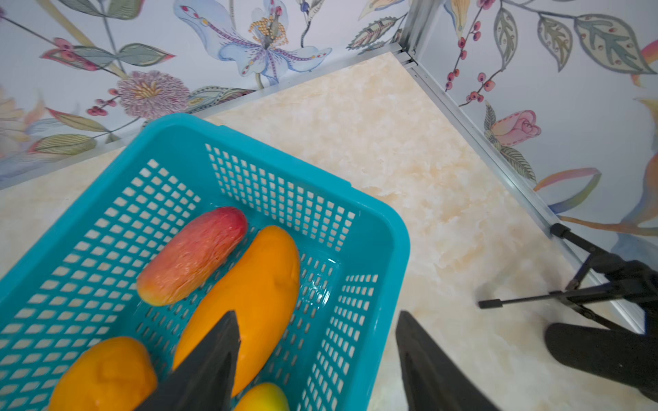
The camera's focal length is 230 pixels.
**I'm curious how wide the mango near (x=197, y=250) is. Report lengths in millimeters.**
51 mm

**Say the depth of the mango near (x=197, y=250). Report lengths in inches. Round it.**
9 in

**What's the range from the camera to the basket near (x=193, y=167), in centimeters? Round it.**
25 cm

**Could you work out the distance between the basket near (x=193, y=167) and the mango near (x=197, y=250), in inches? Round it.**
3 in

